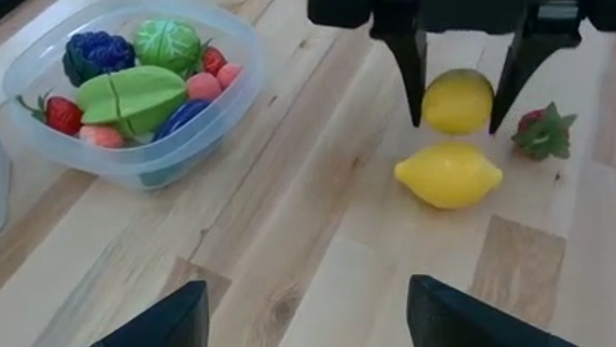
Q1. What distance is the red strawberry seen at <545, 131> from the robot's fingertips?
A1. Around 0.295 m to the red strawberry seen at <545, 131>.

